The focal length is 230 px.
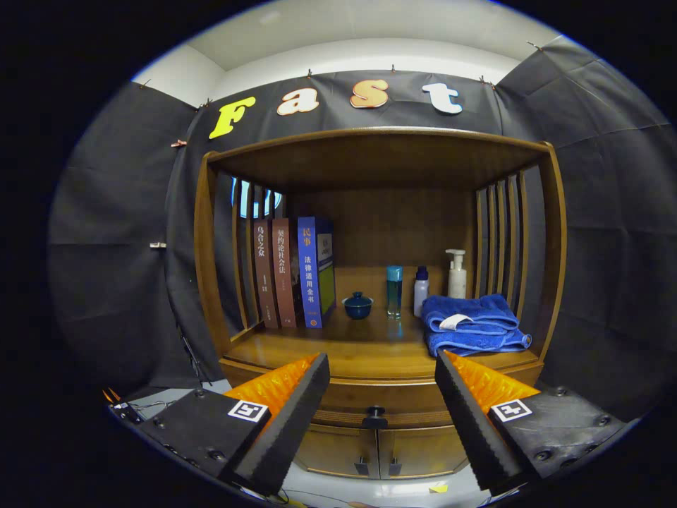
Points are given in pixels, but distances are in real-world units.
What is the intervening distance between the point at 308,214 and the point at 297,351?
0.409 metres

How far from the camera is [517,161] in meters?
0.261

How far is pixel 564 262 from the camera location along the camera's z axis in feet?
0.646

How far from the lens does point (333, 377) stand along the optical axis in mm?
293

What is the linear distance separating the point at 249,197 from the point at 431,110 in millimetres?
928

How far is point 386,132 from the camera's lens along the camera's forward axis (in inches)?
9.73

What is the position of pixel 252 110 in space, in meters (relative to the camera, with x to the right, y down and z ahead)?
(-0.544, -0.918, 0.989)

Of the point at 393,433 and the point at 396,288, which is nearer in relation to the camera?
the point at 393,433

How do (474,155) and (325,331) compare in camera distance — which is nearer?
(474,155)

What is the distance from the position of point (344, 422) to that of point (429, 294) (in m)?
0.429

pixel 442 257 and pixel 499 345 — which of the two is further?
pixel 442 257

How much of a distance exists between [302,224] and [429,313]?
0.310 metres

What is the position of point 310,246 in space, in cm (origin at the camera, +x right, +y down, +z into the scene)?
(-5.7, -1.7, 46.5)

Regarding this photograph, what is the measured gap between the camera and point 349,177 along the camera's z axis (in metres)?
0.473

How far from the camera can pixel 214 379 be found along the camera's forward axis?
108.1 centimetres

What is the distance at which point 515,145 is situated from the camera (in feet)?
0.683

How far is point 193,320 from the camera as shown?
1081 mm
